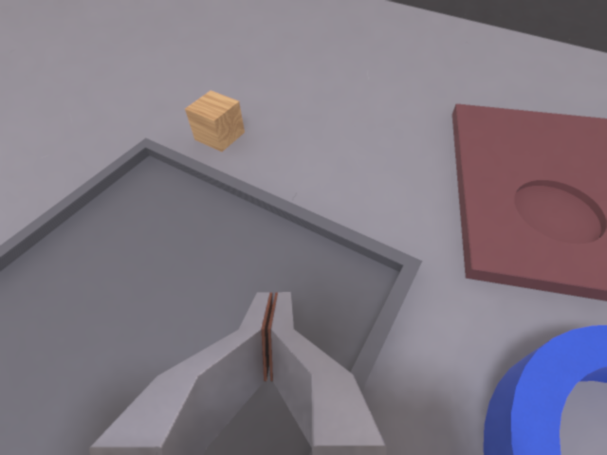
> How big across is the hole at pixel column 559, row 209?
1.8in
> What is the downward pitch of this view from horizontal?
52 deg
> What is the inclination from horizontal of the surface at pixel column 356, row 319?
0 deg
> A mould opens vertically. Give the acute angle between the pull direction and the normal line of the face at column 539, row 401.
0 deg
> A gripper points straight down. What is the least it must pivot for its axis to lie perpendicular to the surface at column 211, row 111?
0 deg
